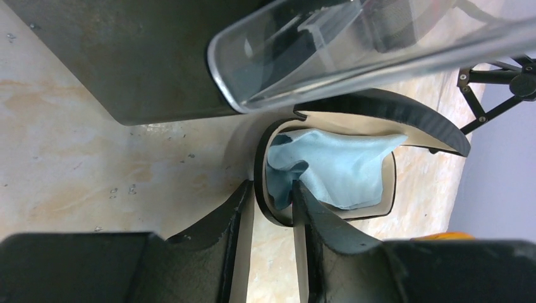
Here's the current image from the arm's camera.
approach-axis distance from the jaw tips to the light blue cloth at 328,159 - 1.0 in.
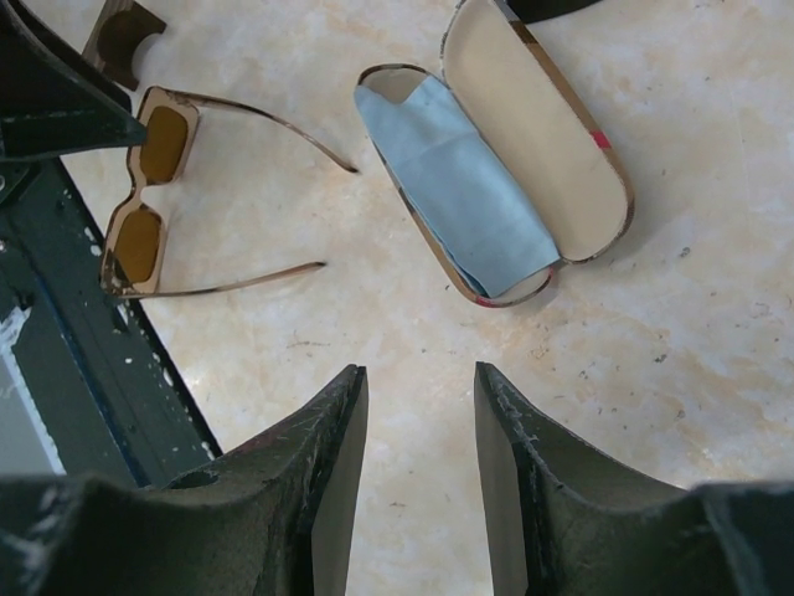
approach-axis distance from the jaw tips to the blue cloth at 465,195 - 5.8 in.
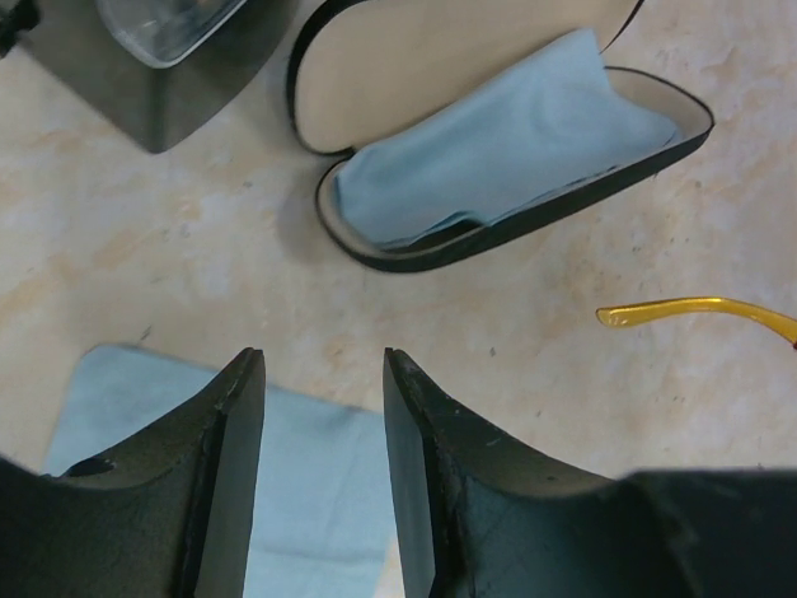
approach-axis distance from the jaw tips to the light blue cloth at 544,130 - 3.8 in.
